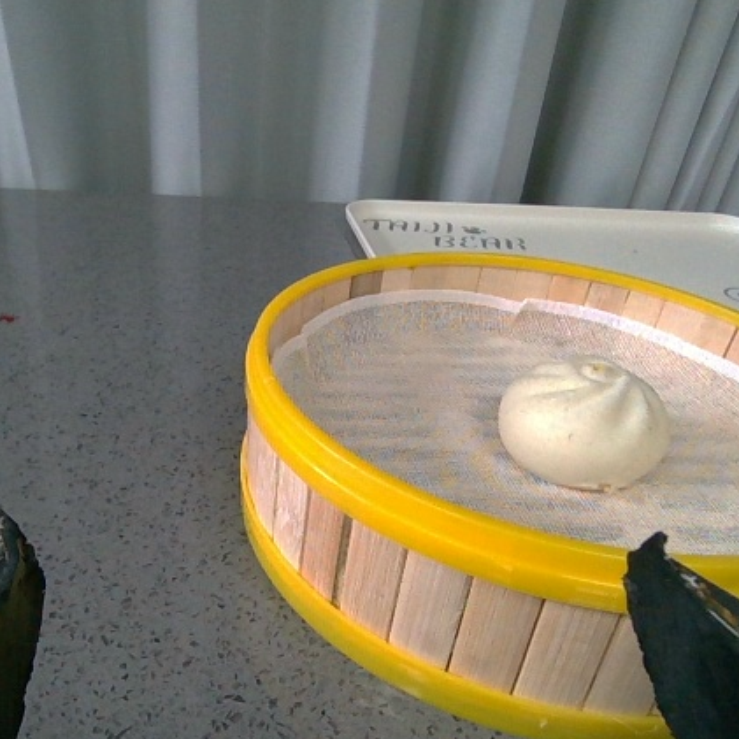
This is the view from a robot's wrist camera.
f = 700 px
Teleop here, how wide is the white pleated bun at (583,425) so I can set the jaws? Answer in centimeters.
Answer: 5.8 centimeters
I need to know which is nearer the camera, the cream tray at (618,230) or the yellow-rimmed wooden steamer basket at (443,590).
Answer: the yellow-rimmed wooden steamer basket
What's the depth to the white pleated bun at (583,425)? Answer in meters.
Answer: 0.241 meters
